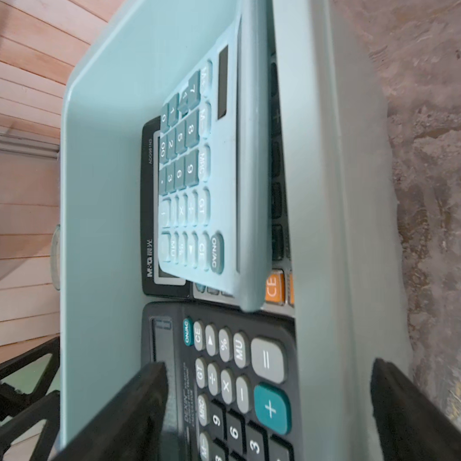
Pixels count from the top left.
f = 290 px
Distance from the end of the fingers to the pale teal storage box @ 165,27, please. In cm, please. The gap is 16.6 cm.
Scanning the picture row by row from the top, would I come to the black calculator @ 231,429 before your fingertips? No.
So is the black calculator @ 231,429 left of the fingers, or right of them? Looks like left.
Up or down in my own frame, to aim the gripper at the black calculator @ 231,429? You'd move down.
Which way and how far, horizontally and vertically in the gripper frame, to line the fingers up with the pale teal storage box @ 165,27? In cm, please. Move 5.8 cm left and 10.1 cm up.
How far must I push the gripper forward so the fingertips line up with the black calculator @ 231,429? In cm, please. Roughly 2.9 cm.
